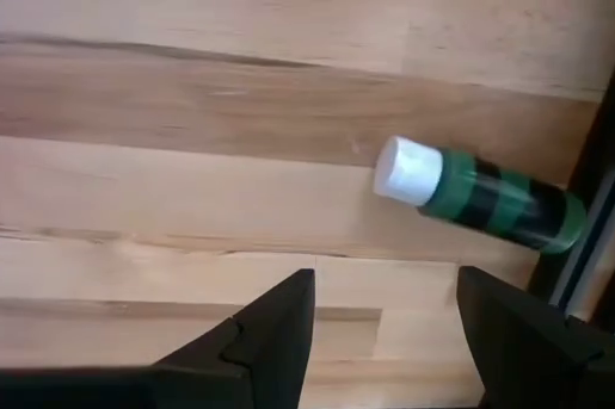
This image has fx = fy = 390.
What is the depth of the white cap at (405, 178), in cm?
17.8
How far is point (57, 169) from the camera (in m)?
0.179
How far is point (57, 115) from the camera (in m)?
0.168
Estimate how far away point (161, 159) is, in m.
0.183
